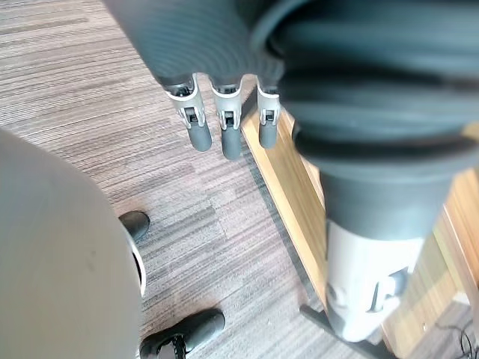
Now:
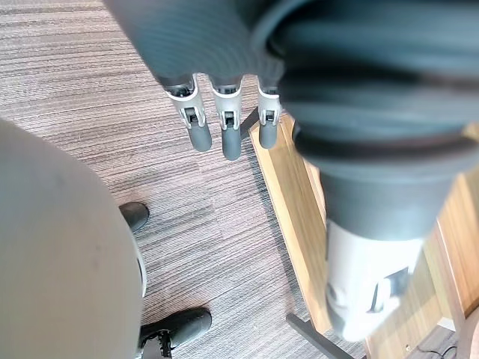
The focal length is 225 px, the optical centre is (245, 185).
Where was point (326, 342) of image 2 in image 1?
hidden
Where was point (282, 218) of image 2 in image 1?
[284, 211]
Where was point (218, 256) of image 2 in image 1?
[224, 256]
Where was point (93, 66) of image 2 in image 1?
[78, 79]
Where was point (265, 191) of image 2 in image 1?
[264, 186]
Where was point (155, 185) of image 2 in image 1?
[152, 191]
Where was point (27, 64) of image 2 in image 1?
[11, 85]
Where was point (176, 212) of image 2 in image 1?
[176, 217]
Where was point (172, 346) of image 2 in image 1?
[187, 350]
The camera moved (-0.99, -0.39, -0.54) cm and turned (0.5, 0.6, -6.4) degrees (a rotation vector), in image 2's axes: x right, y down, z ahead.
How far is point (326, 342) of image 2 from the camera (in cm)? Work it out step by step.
In image 1: hidden, so can't triangulate
Depth: about 51.2 cm
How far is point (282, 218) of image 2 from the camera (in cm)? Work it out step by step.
In image 1: (284, 211)
Lens distortion: small
Without the rotation = (284, 211) rotated by (-0.5, -0.6, 6.4) degrees = (278, 217)
Parallax in x = 278 - 282 = -4 px, too small to triangulate
Depth: about 55.5 cm
